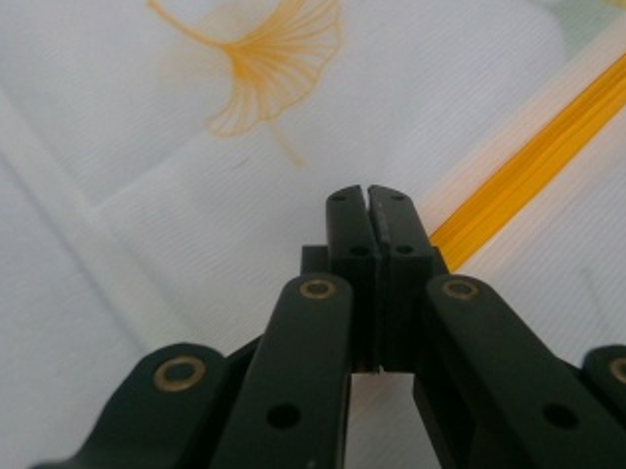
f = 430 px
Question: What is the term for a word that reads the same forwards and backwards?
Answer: A palindrome

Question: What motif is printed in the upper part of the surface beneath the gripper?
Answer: A yellow-orange fan-shaped leaf

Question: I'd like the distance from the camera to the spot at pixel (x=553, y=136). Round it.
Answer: 12 centimeters

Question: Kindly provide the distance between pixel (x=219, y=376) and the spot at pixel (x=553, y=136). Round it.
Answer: 11 centimeters

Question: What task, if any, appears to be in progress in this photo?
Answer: Unclear; nothing is visibly being handled

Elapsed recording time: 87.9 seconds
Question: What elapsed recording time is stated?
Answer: The stated elapsed recording time is 87.9 seconds.

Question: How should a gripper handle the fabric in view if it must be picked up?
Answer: Pinch a fold gently

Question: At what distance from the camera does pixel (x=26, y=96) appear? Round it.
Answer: 13 centimeters

